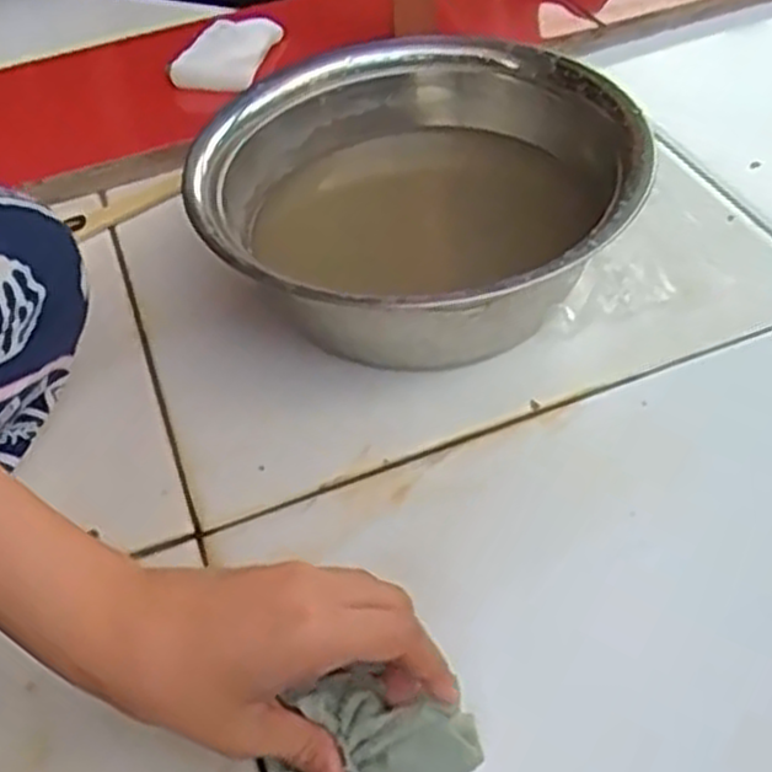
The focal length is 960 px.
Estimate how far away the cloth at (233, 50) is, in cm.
81.1
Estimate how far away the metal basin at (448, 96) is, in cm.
59.4
